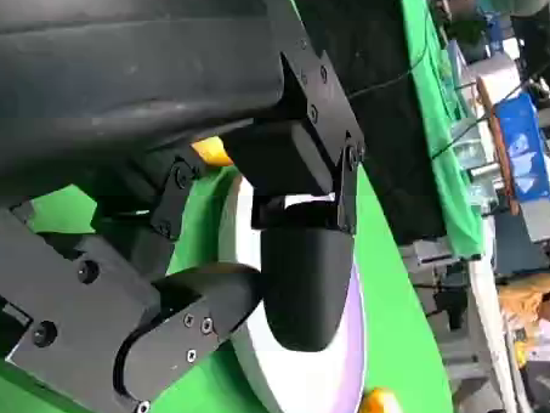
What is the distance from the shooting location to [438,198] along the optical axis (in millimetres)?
1013

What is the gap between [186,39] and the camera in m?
0.07

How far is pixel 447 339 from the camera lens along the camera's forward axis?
51.53 inches

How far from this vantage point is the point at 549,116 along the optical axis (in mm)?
5307

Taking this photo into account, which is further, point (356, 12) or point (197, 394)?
point (356, 12)

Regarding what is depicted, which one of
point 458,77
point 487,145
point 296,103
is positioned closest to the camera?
point 296,103

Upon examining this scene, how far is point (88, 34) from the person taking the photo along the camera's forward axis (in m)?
0.06

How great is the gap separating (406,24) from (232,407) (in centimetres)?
78.5

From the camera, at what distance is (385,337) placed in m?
0.52

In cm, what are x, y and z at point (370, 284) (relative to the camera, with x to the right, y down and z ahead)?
(10.7, 8.8, 52.5)

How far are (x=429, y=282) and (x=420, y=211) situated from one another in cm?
238.0

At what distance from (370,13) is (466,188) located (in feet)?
1.39

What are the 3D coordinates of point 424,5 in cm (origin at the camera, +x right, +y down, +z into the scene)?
(28.9, -38.9, 93.3)

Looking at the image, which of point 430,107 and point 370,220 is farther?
point 430,107

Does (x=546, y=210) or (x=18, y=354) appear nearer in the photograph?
(x=18, y=354)

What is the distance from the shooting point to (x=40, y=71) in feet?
0.19

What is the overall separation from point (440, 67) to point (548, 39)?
16.446 ft

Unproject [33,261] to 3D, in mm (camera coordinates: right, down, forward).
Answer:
(-38, 9, 76)

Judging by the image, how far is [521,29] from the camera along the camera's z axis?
5.17 meters

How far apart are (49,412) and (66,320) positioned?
0.10m

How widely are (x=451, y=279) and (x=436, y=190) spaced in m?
2.40

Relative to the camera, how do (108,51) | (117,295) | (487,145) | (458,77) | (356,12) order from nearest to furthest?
(108,51) → (117,295) → (356,12) → (487,145) → (458,77)

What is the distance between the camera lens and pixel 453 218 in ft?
3.33
